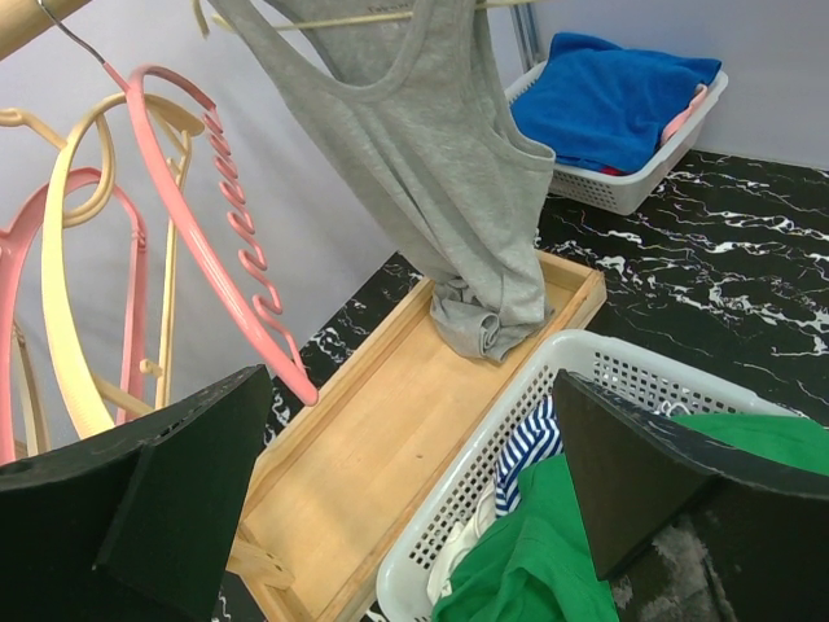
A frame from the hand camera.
nearest to the jaws — the striped garment @ (x=534, y=441) or the white basket @ (x=643, y=376)?
striped garment
fingertips to the grey cloth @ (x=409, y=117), forward component along the gripper's pointing direction only (mm)?
376
Sideways distance, fingertips to the grey cloth (mm)?
left: 7
